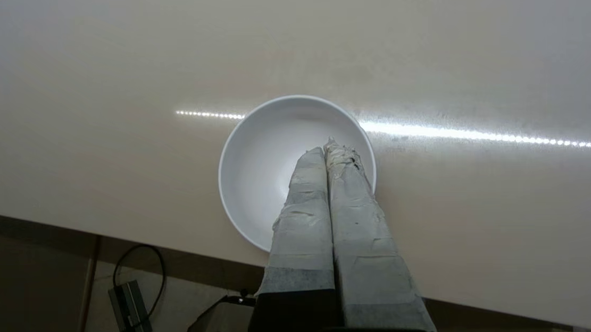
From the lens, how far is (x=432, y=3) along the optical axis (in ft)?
0.958

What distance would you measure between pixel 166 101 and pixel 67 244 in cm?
130.0

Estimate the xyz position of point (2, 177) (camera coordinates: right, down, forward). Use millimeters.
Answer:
(-325, 13, 379)

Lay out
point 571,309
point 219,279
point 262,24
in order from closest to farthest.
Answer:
point 571,309 < point 262,24 < point 219,279

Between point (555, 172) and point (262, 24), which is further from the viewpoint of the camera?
point (262, 24)

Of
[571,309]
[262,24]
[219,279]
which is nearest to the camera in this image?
[571,309]

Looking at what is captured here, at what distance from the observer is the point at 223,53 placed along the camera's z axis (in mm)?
329

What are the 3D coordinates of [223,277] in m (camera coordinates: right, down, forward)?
(-0.279, 0.433, 1.323)

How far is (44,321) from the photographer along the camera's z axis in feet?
4.126

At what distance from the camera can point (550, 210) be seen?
25.3 centimetres

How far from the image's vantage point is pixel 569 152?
0.255m

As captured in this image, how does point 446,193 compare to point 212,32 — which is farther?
point 212,32

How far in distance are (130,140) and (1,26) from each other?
23.4cm

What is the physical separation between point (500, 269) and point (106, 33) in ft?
1.422

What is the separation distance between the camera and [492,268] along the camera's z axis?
257 millimetres

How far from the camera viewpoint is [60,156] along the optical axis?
36.4cm

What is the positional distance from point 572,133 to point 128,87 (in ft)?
1.300

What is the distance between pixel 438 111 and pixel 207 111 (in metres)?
0.206

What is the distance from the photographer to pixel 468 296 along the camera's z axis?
25.8cm

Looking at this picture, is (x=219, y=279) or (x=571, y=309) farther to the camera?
(x=219, y=279)

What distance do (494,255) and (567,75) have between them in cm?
15.0

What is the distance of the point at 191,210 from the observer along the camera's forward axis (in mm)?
321

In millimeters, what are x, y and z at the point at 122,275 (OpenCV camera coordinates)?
(-736, 470, 1446)
